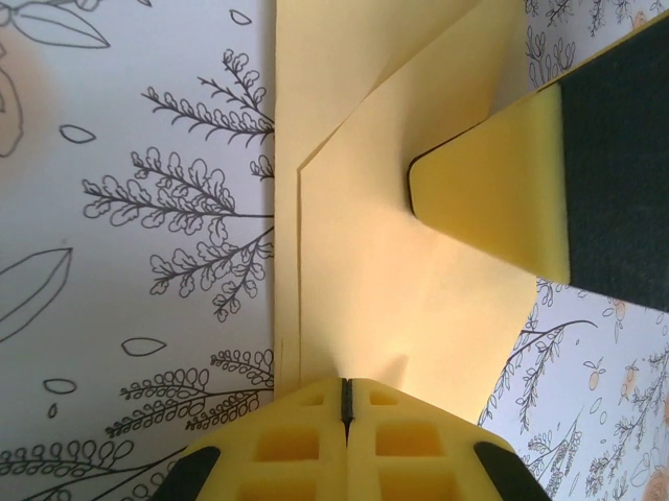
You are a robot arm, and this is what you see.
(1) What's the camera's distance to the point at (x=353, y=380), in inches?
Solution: 3.5 in
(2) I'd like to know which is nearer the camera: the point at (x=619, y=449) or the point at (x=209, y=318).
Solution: The point at (x=209, y=318)
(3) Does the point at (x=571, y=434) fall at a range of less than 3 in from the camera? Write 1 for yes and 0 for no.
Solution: 0
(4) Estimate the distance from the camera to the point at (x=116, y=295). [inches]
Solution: 2.7 in
